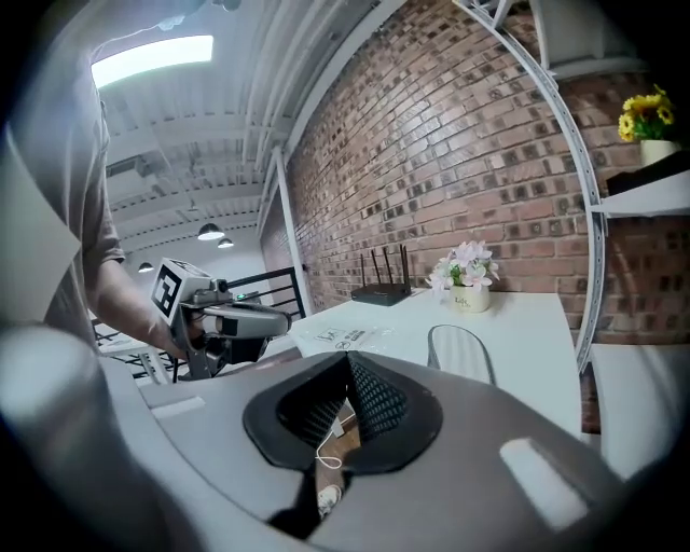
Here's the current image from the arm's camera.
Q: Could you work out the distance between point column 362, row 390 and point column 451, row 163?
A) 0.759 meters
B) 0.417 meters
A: A
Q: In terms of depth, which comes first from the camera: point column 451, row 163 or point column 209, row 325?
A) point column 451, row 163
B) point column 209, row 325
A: B
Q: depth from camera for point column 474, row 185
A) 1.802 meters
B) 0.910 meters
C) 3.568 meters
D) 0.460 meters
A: D
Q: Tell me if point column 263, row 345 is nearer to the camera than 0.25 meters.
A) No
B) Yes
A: B
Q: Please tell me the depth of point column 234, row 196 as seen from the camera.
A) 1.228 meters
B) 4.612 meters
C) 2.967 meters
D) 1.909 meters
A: C
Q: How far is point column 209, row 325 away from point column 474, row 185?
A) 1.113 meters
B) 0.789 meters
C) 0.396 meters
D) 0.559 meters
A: B
